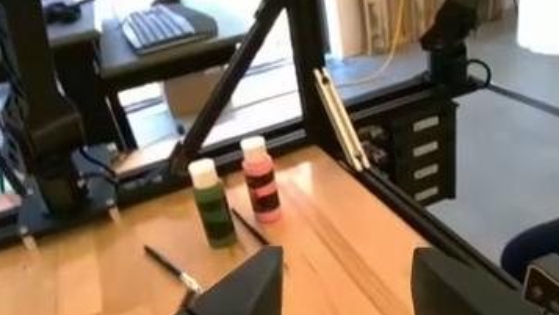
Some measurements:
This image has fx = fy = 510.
- closer to viewer pixel (315, 278) vs pixel (302, 226): pixel (315, 278)
- estimated 3D distance, pixel (315, 278) to pixel (323, 267) (centimeters): 1.7
- pixel (555, 292) distance to camera (centimeters): 37.2
- depth reading for pixel (323, 267) (centimeters): 51.4
